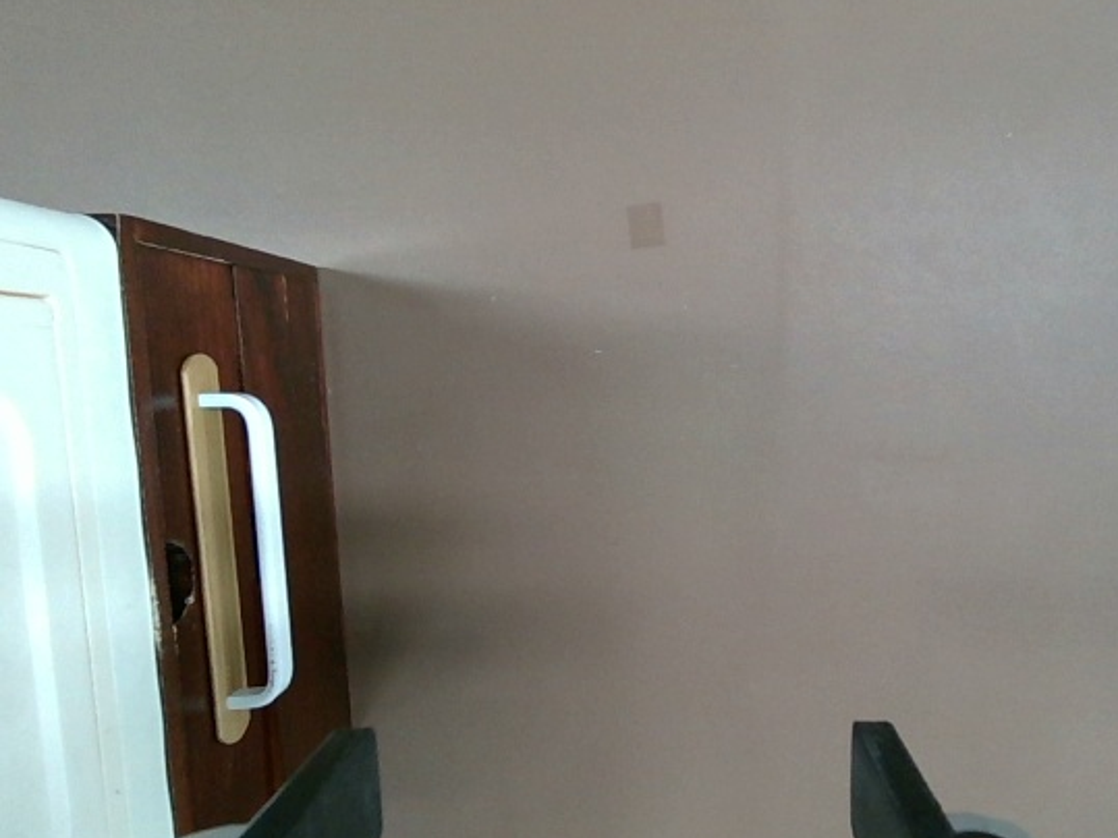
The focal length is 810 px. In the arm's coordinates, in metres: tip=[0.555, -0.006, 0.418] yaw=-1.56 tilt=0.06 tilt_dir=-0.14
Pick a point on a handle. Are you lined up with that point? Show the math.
Handle: pixel (266, 556)
Where the gripper would land: (644, 454)
Error right in the picture ≈ -0.204 m
Error up in the picture ≈ -0.038 m
Picture right, in the arm's axes = (cos(yaw), sin(yaw)) = (cos(-1.56), sin(-1.56)) = (0.011, -1.000)
Picture up, in the arm's axes = (-sin(yaw), cos(yaw)) = (1.000, 0.011)
Move = error right × picture right + error up × picture up = -0.204 × (0.011, -1.000) + (-0.038) × (1.000, 0.011) = (-0.040, 0.204) m
Target = tip + move = (0.555, -0.006) + (-0.040, 0.204) = (0.515, 0.198) m
Length of the move = √((-0.040)² + 0.204²) = 0.208 m
Lined up (within 0.02 m)? 0.208 ≥ 0.02, so no
